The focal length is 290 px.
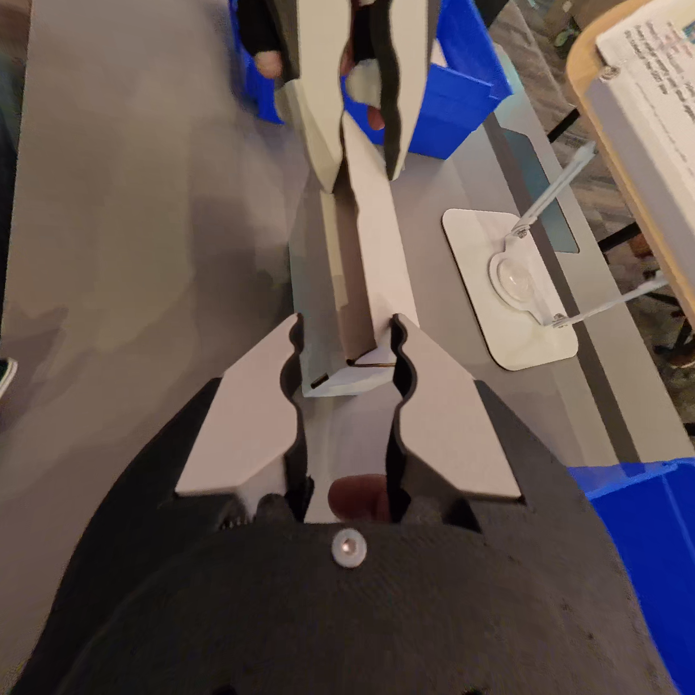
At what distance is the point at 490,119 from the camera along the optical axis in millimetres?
518

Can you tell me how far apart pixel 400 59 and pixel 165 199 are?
0.214 metres

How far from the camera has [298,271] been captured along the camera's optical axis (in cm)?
24.4

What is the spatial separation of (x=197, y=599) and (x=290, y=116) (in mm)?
217

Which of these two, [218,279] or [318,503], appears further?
[218,279]

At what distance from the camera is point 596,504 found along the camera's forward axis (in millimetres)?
307

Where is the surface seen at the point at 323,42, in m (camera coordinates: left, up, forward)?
(0.011, 0.145, 0.138)

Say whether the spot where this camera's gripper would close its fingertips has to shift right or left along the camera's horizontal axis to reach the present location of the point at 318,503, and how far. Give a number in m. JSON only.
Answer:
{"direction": "left", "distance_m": 0.023}

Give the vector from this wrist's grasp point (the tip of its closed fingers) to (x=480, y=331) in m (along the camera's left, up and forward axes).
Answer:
(-0.157, 0.005, 0.194)

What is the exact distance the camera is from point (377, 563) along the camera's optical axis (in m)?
0.048

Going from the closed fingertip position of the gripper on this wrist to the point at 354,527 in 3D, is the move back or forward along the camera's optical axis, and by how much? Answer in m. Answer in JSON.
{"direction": "back", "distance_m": 0.100}

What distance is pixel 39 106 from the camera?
9.52 inches

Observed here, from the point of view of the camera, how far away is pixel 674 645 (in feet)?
0.850

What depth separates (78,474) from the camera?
0.594 feet

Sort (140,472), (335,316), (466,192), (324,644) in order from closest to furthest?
(324,644) → (140,472) → (335,316) → (466,192)

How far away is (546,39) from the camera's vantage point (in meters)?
2.941

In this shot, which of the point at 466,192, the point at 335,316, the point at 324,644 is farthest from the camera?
the point at 466,192

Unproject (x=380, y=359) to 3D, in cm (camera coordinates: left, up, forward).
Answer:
(-1.8, -0.6, 15.5)

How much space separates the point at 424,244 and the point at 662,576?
0.397 m

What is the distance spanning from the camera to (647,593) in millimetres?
274

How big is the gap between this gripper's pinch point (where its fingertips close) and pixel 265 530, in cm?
11.2

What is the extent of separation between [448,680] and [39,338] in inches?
10.77

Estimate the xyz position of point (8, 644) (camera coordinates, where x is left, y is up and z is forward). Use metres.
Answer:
(0.175, -0.154, 0.151)

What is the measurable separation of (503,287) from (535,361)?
10.0 cm

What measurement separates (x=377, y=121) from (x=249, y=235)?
144mm

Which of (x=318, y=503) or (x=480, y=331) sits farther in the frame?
(x=480, y=331)

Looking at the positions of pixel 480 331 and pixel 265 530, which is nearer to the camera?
pixel 265 530
